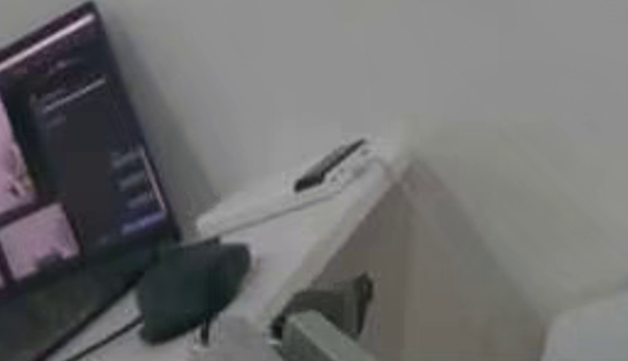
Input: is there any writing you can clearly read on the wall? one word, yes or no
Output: No
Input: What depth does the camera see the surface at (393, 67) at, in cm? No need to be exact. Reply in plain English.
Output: 74 cm or so.
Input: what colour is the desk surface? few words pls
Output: white or light grey
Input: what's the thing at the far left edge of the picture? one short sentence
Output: It's a computer with its screen lit up.
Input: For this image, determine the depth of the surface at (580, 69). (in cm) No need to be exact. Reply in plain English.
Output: The depth is 66 cm.
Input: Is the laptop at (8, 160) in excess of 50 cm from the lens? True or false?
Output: True.
